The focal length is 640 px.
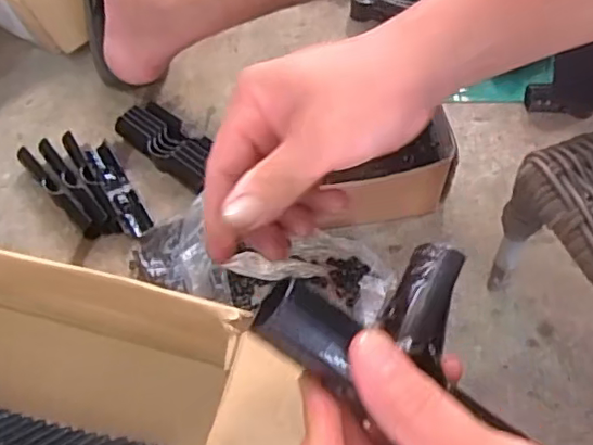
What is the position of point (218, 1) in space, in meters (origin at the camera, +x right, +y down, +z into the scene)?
(-0.078, -0.222, 0.651)

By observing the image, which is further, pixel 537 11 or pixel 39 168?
pixel 39 168

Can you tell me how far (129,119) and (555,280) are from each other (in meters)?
0.493

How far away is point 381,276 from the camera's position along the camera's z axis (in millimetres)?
615

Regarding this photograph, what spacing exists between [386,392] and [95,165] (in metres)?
0.578

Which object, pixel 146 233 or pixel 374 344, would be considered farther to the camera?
pixel 146 233

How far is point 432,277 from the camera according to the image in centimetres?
27.8

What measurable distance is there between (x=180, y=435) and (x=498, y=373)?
0.304 meters

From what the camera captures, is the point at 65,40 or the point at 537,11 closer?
the point at 537,11

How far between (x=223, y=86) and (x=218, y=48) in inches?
2.26

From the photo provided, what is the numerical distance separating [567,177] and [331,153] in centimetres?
23.3

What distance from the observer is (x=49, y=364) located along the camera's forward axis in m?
0.620

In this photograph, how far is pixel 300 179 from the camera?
31.0cm

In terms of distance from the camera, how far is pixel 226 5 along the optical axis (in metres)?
0.648

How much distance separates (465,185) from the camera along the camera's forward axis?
690mm

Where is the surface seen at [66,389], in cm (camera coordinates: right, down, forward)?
(-21.4, 15.5, 60.4)

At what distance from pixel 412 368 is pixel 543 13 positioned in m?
0.196

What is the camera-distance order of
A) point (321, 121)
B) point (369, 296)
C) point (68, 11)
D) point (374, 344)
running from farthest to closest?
point (68, 11) → point (369, 296) → point (321, 121) → point (374, 344)

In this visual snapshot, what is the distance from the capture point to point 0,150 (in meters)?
0.761

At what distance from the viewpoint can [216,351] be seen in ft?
1.948

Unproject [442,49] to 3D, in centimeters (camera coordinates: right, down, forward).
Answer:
(7.2, -8.5, 31.3)

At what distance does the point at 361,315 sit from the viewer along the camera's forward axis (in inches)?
24.18

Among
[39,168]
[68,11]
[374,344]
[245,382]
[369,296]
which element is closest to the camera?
[374,344]
